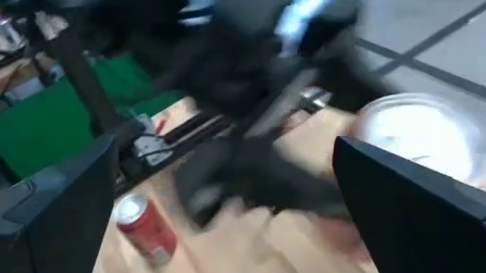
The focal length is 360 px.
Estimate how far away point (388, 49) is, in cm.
211.2
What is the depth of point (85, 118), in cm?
169.5
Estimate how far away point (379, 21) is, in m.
2.368
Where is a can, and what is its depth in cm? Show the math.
Pixel: (141, 223)
Endpoints: (131, 241), (161, 216)
Size in pixels = √((161 - 131)² + (241 - 216)²) = 39 px
True size ≈ 5.7 cm
Depth = focal length · true size / size in pixels = 360 · 5.7 / 39 = 52.6 cm
